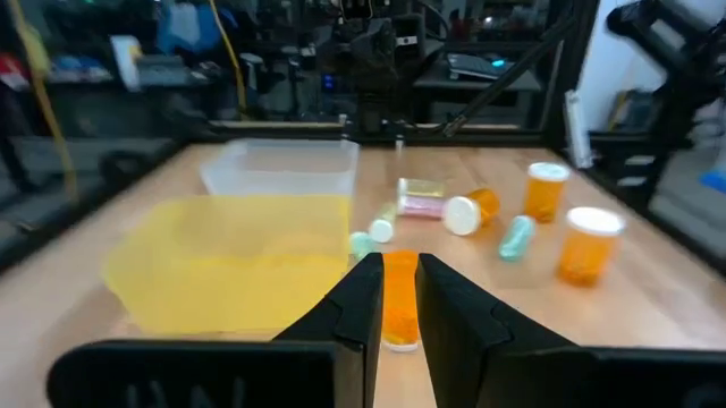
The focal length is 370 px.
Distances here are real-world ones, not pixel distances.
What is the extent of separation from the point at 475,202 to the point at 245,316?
0.938ft

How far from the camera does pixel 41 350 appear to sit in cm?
28.5

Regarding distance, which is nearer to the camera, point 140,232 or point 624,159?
point 140,232

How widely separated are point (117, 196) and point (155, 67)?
7.534 feet

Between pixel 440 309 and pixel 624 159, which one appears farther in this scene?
pixel 624 159

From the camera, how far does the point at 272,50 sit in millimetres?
2596

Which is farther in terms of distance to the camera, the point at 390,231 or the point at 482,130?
the point at 482,130

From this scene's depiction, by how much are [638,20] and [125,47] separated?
270.4 cm

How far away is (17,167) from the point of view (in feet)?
7.355

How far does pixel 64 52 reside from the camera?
95.31 inches

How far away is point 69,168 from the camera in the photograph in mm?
2544

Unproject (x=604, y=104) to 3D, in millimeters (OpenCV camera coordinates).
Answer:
(2458, -1061, 3761)

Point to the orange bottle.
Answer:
(397, 306)

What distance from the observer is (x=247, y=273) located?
0.375m

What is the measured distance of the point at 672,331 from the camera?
309 mm

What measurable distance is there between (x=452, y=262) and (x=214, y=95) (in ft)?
8.321

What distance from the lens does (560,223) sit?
0.476m

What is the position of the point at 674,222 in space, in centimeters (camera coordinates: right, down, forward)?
(39.3, 2.0, 46.3)
